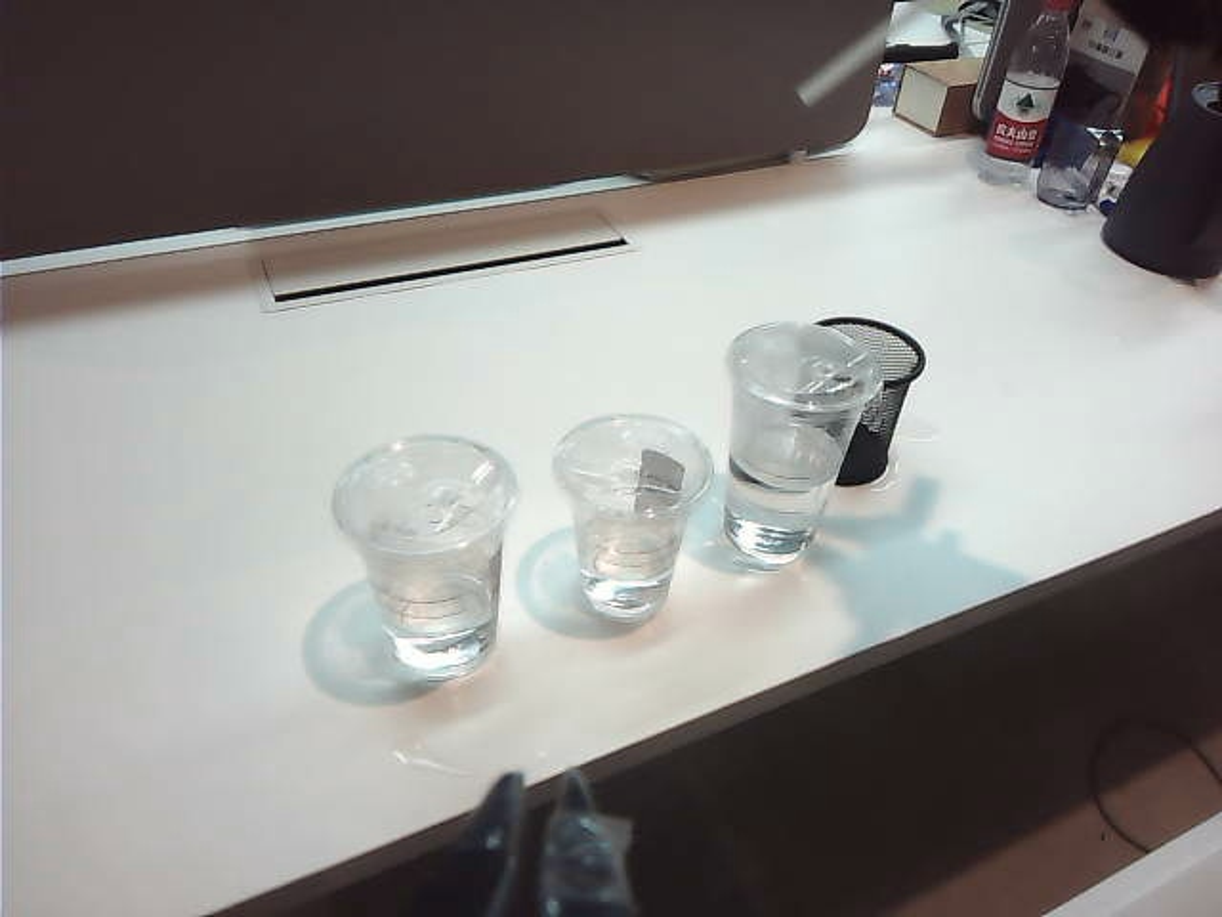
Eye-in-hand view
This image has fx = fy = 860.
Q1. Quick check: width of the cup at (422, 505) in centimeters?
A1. around 8.0 centimetres

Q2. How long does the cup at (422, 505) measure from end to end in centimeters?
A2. around 13.9 centimetres

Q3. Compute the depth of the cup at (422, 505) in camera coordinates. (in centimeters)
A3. around 45.7 centimetres

